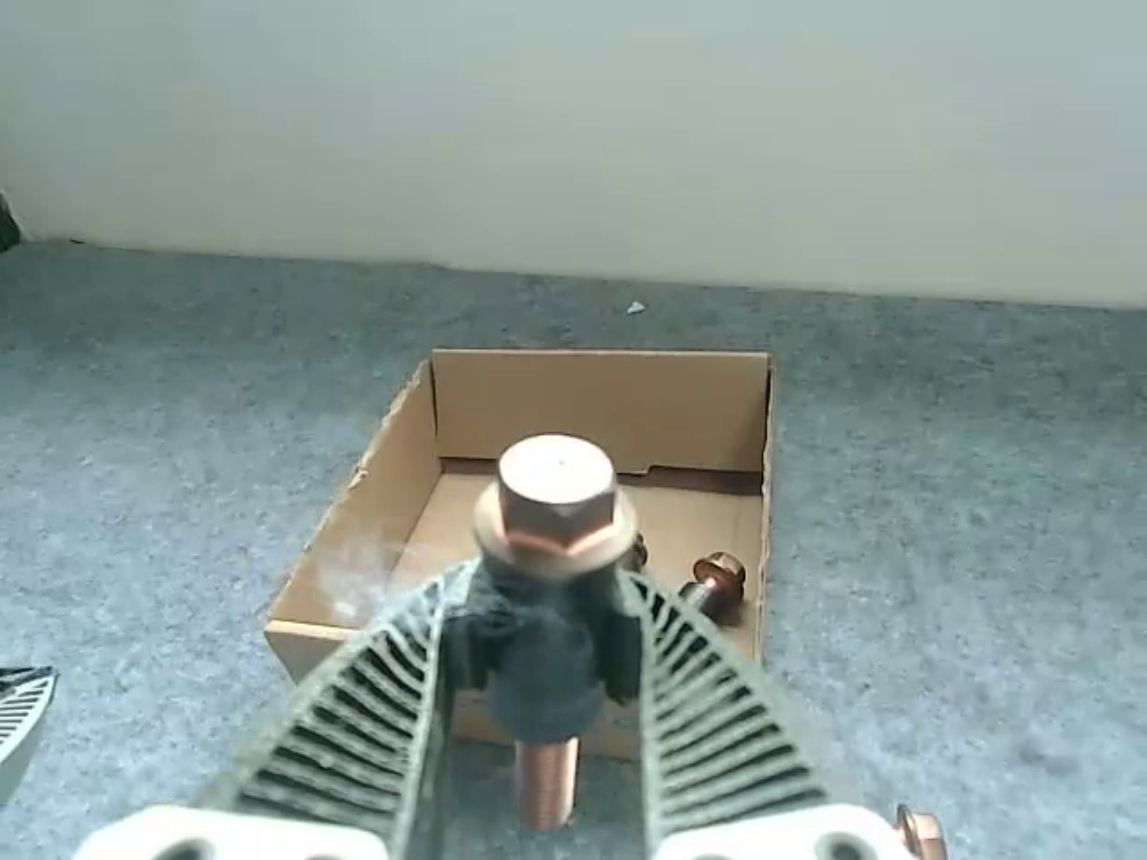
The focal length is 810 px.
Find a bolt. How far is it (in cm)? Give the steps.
Pixel: (719, 590)
Edges: (693, 568), (741, 600)
Apparent size = √((741 − 693)² + (600 − 568)²) = 58 px
True size ≈ 2.0 cm
Depth = focal length × true size / apparent size = 810 × 2.0 / 58 = 27.9 cm
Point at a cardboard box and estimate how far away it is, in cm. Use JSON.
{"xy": [683, 420], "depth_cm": 34.3}
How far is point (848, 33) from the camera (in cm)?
38.3
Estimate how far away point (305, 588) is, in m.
0.275
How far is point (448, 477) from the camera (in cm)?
37.5
